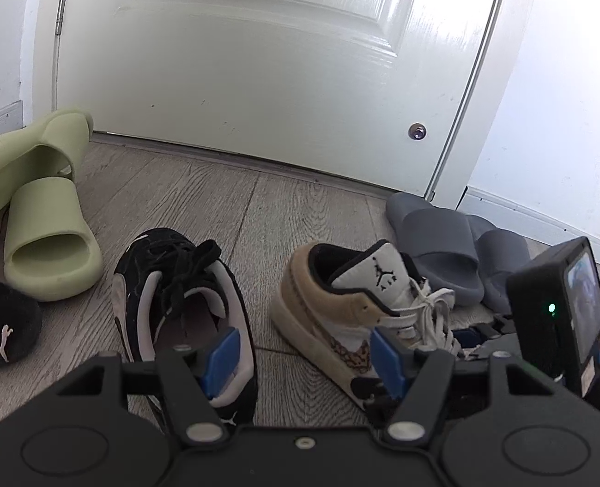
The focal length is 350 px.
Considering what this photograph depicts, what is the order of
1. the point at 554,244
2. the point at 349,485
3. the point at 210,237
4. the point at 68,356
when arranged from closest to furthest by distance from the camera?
the point at 349,485 → the point at 68,356 → the point at 210,237 → the point at 554,244

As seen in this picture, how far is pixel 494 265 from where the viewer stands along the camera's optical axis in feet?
1.356

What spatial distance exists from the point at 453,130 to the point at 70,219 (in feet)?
1.933

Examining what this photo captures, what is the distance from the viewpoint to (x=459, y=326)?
1.203ft

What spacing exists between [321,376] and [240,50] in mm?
486

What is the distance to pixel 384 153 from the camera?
578mm

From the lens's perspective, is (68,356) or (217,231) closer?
(68,356)

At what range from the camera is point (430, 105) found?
0.524 metres

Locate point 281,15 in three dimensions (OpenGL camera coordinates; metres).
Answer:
(-0.031, 0.357, -0.451)

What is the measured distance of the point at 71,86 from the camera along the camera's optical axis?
19.77 inches

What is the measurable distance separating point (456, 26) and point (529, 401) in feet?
1.916

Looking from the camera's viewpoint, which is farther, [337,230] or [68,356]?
[337,230]

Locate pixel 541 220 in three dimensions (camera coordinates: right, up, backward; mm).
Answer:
(532, 53, -624)

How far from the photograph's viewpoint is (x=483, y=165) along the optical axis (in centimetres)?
58.0

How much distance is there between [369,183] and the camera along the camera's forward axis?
2.009 feet

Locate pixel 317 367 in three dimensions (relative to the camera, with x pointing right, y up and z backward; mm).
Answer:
(15, -107, -284)

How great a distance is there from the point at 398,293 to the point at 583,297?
0.454 ft

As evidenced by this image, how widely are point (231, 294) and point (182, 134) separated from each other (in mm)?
443

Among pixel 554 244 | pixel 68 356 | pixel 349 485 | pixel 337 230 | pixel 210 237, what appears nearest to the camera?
pixel 349 485

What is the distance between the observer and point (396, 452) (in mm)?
52

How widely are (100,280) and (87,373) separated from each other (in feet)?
0.866

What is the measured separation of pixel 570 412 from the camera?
0.168 feet

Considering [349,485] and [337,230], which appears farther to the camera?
[337,230]
